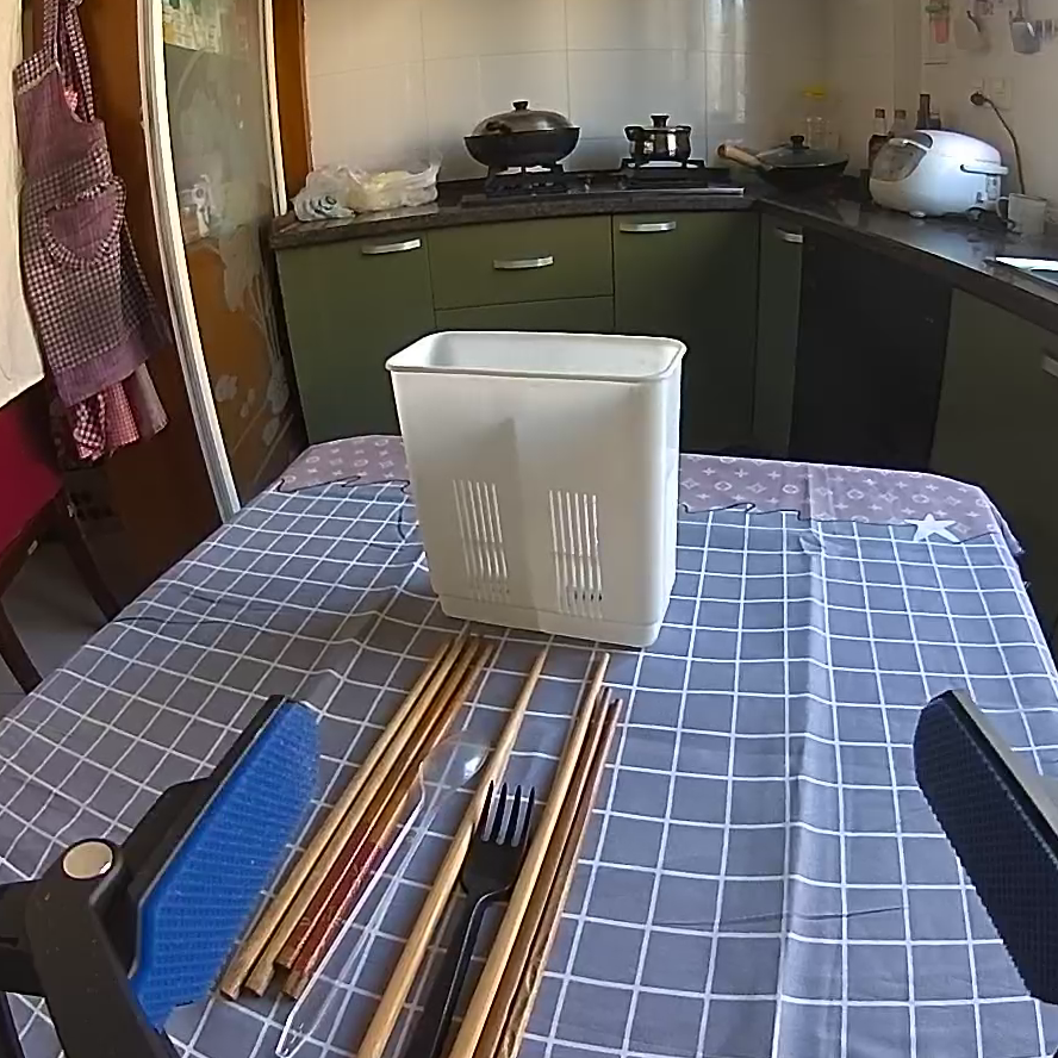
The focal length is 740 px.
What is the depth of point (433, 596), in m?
0.448
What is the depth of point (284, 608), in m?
0.438
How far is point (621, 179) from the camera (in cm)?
192.9
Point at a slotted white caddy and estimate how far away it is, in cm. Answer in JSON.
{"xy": [543, 441], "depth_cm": 34.5}
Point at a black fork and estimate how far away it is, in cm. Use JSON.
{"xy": [497, 844], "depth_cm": 28.5}
